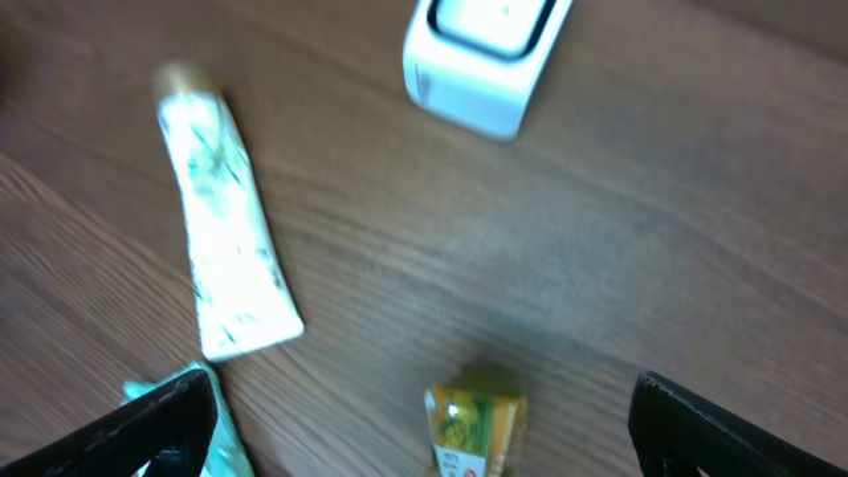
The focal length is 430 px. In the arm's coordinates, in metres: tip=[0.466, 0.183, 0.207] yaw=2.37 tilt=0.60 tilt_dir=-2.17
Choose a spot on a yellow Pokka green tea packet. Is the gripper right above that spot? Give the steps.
Yellow Pokka green tea packet: at (478, 404)
Where the gripper would land: (455, 333)
Gap right in the picture ≈ 0.013 m
Gap up in the picture ≈ -0.018 m
Picture right, in the arm's axes = (cos(yaw), sin(yaw)) = (cos(2.37), sin(2.37)) = (-0.717, 0.697)
Picture up, in the arm's axes = (-sin(yaw), cos(yaw)) = (-0.697, -0.717)
Move = gap right · picture right + gap up · picture up = 0.013 · (-0.717, 0.697) + (-0.018) · (-0.697, -0.717) = (0.003, 0.022) m
Goal = tip + move = (0.466, 0.183) + (0.003, 0.022) = (0.469, 0.205) m
Length of the move = √(0.003² + 0.022²) = 0.022 m
Lined up (within 0.02 m)? 0.022 ≥ 0.02, so no
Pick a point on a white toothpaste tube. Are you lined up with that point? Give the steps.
White toothpaste tube: at (248, 318)
Where the gripper would land: (455, 333)
Gap right in the picture ≈ -0.147 m
Gap up in the picture ≈ 0.008 m
Picture right, in the arm's axes = (cos(yaw), sin(yaw)) = (cos(2.37), sin(2.37)) = (-0.717, 0.697)
Picture up, in the arm's axes = (-sin(yaw), cos(yaw)) = (-0.697, -0.717)
Move = gap right · picture right + gap up · picture up = -0.147 · (-0.717, 0.697) + 0.008 · (-0.697, -0.717) = (0.100, -0.108) m
Goal = tip + move = (0.466, 0.183) + (0.100, -0.108) = (0.566, 0.075) m
Length of the move = √(0.100² + (-0.108)²) = 0.147 m
Lined up (within 0.02 m)? 0.147 ≥ 0.02, so no
